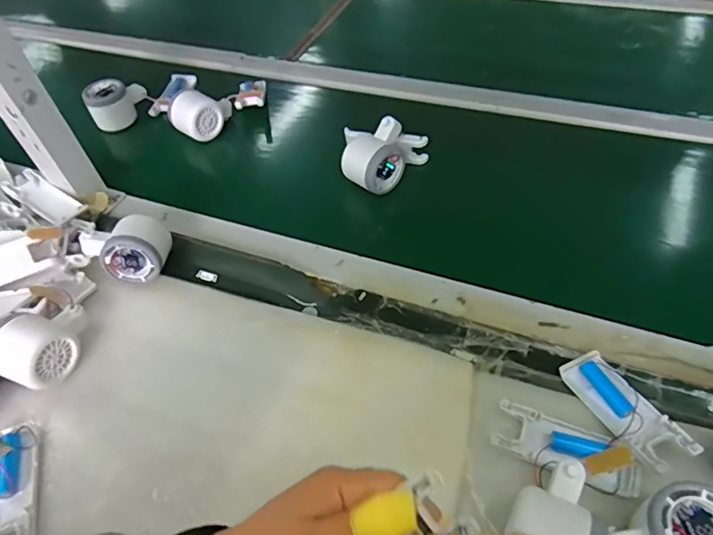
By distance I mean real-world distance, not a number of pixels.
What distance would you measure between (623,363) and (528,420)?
0.107m

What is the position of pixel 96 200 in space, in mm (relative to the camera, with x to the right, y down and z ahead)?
(-309, -79, 607)

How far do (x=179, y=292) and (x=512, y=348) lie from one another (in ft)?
1.079

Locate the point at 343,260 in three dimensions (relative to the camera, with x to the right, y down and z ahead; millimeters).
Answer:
(-13, -7, 541)

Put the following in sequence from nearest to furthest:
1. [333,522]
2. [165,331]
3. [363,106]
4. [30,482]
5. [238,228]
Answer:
[333,522] → [30,482] → [165,331] → [238,228] → [363,106]

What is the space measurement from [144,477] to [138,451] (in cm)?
2.3

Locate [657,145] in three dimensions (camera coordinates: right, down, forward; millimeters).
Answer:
(369, -149, 625)

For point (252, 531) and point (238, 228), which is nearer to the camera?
point (252, 531)

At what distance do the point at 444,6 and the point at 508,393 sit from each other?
77.4 centimetres

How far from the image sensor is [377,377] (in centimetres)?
43.3

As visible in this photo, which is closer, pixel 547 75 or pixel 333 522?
pixel 333 522

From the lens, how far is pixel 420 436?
39.7 centimetres

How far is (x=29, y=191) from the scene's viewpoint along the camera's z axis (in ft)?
1.955

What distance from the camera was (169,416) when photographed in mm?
436

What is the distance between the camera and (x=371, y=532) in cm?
25.7

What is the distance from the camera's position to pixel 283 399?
0.435m

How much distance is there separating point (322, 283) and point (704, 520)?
35.0cm

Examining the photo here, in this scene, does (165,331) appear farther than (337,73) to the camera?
No

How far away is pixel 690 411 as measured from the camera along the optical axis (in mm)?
405

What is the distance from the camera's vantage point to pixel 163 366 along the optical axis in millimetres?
464

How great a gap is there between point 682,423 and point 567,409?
3.47 inches

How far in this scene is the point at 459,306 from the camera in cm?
49.1

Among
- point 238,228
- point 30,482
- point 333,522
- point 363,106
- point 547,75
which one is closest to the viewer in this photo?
point 333,522
